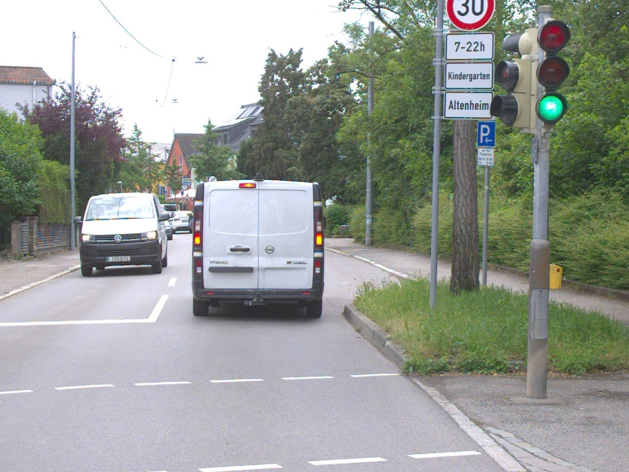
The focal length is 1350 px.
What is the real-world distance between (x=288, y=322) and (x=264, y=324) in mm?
387

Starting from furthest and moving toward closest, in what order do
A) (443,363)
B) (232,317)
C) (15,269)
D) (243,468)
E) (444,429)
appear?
(15,269) > (232,317) > (443,363) > (444,429) > (243,468)

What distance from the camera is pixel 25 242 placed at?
3858cm

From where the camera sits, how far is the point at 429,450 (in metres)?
8.99

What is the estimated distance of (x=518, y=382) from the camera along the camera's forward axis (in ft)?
41.5

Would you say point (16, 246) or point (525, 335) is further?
point (16, 246)

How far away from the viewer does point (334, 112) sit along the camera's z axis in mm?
75779

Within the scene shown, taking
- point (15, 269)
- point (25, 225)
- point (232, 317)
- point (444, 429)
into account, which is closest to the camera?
point (444, 429)

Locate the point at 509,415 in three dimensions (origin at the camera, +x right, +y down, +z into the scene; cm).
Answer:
(151, 139, 1054)

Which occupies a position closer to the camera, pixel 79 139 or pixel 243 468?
pixel 243 468

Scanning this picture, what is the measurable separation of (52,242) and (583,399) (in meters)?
33.6

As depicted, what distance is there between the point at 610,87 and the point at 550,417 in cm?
1816

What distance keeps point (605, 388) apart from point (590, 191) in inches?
699

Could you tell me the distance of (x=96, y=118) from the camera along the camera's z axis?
5567 cm

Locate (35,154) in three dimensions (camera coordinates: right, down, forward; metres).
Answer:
(-8.13, -2.36, 39.36)

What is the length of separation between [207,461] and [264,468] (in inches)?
14.4

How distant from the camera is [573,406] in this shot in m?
11.0

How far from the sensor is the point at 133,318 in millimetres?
19230

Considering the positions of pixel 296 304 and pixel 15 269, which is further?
pixel 15 269

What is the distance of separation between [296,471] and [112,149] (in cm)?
4903

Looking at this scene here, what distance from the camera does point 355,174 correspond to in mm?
73282

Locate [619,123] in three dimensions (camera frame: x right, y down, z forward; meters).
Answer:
(6.19, -2.27, 27.46)

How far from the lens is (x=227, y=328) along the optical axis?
1786cm
